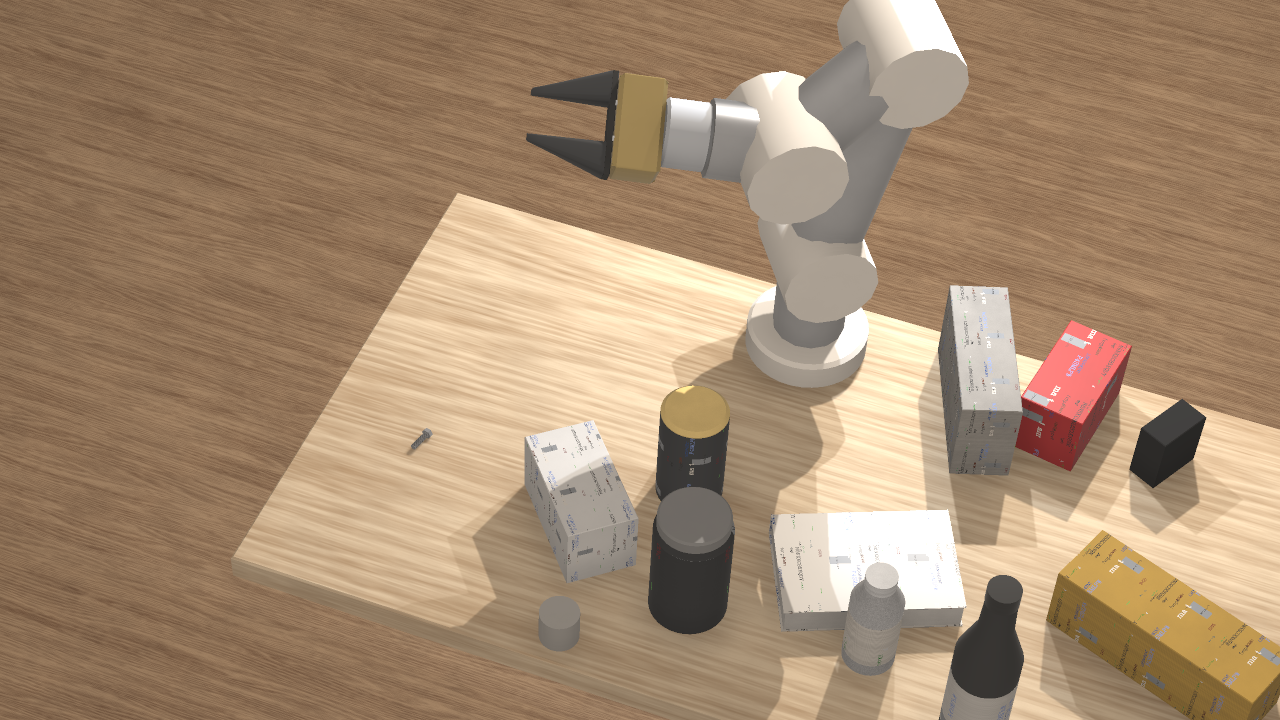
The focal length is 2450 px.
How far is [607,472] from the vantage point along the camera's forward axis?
7.616ft

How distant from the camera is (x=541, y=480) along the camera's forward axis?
91.38 inches

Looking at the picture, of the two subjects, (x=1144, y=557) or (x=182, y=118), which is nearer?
(x=1144, y=557)

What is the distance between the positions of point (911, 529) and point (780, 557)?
132 millimetres

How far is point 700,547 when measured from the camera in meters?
2.189

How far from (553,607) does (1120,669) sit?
52.8 cm

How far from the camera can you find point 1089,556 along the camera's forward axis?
227.3cm

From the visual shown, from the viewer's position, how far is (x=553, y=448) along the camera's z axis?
7.674 ft

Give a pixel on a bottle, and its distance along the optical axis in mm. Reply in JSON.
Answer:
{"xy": [987, 658], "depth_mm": 2083}

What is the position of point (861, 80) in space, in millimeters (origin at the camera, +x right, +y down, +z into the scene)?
(201, -253, 2223)

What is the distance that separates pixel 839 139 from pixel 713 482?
0.359 metres

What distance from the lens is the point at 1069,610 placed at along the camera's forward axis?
2278mm

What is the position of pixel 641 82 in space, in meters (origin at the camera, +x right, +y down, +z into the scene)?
(0.001, -0.251, 2.218)

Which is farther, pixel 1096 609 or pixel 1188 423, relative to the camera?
pixel 1188 423

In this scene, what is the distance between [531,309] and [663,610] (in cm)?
43.1

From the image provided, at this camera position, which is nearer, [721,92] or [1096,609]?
[1096,609]

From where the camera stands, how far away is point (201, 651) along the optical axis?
305.5 cm

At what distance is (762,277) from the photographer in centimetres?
353.2
